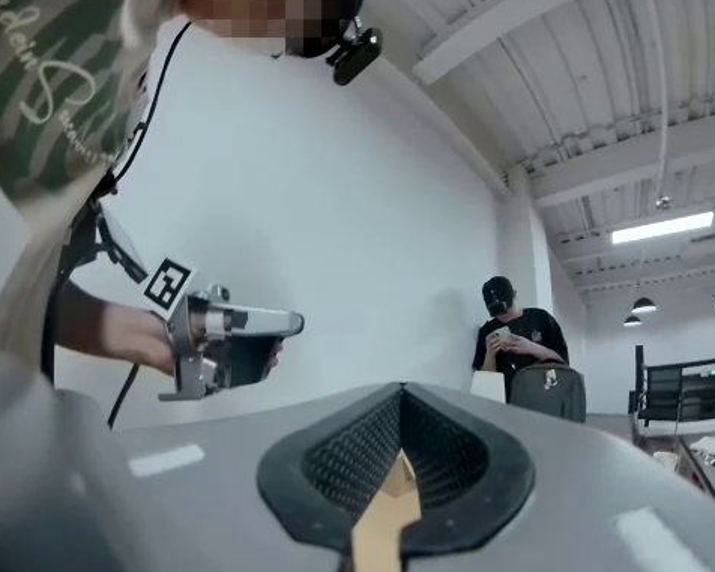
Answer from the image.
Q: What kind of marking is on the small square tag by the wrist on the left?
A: black-and-white fiducial pattern
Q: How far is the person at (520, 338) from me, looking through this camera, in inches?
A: 35.4
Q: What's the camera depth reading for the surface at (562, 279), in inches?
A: 125.7
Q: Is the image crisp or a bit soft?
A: a bit soft
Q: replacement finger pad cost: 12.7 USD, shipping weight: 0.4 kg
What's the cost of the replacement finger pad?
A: The replacement finger pad costs 12.7 USD.
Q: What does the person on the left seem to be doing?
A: They seem to be operating a hand-held gripper device.
